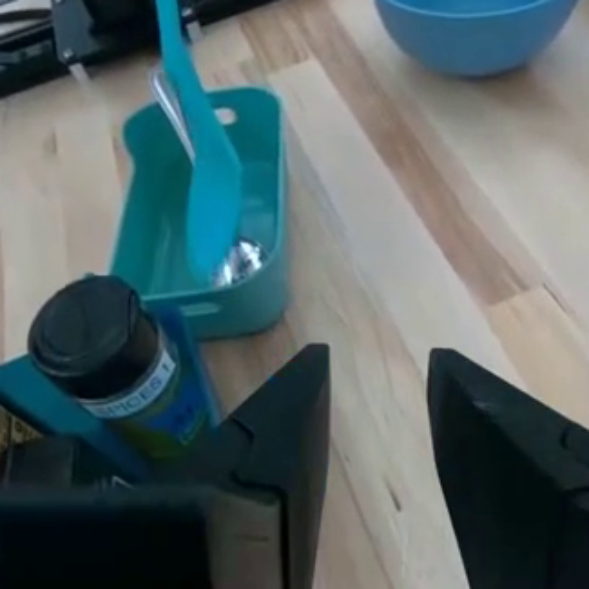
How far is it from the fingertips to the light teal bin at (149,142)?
It's 12.3 in.
